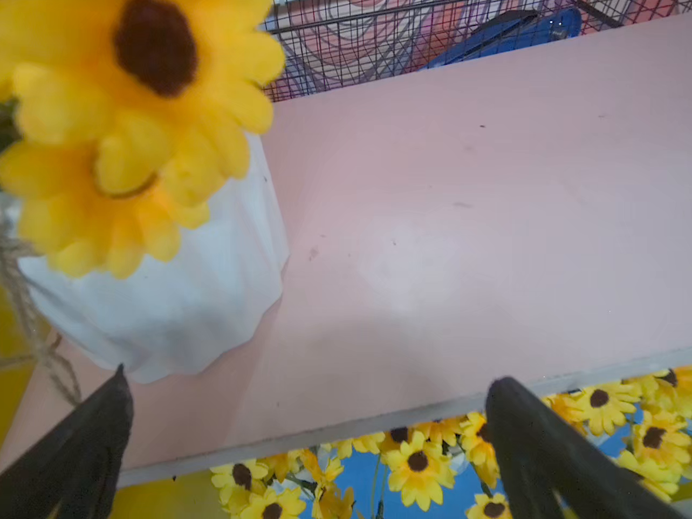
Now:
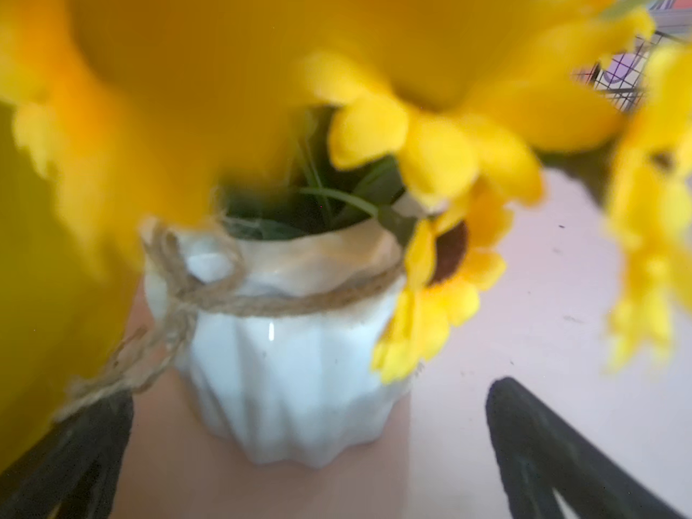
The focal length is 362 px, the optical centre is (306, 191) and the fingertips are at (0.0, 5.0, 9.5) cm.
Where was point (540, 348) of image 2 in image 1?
[423, 231]
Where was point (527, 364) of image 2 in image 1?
[413, 245]
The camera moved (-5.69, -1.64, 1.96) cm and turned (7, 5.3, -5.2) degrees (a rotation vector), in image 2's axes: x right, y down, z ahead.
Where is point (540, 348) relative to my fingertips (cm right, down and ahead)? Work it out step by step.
Same point in image 1: (423, 231)
Lens distortion: small
With the camera's turn undone = (423, 231) rotated by (-7, -5.3, 5.2) degrees = (383, 284)
Parallax in x = 383 - 540 = -157 px
Pixels from centre = 383 - 306 = 77 px
Depth = (focal length * move right - pixels from centre * move ahead) / parallax = (362 * (-5.69) - 77 * 1.96) / (-157) = (-2059.78 - 150.92) / (-157) = -2210.7 / (-157) = 14.1 cm
Right of the camera ≈ 9.1 cm
Down from the camera ≈ 5.7 cm
From the fingertips = (right, down, depth) - fingertips = (9.1, 5.7, 14.1) - (0.0, 5.0, 9.5) = (9.1, 0.7, 4.6) cm
Would closing now pinch that exact spot? no
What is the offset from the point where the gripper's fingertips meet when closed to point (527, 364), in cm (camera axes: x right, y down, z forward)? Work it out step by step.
Same point in image 1: (413, 245)
Lens distortion: small
With the camera's turn undone = (413, 245) rotated by (-7, -5.3, 5.2) degrees = (373, 298)
Parallax in x = 373 - 527 = -154 px
Pixels from centre = 373 - 306 = 67 px
Depth = (focal length * move right - pixels from centre * move ahead) / parallax = (362 * (-5.69) - 67 * 1.96) / (-154) = (-2059.78 - 131.32) / (-154) = -2191.1 / (-154) = 14.2 cm
Right of the camera ≈ 8.7 cm
Down from the camera ≈ 6.4 cm
From the fingertips = (right, down, depth) - fingertips = (8.7, 6.4, 14.2) - (0.0, 5.0, 9.5) = (8.7, 1.4, 4.7) cm
Would closing now pinch that exact spot? no
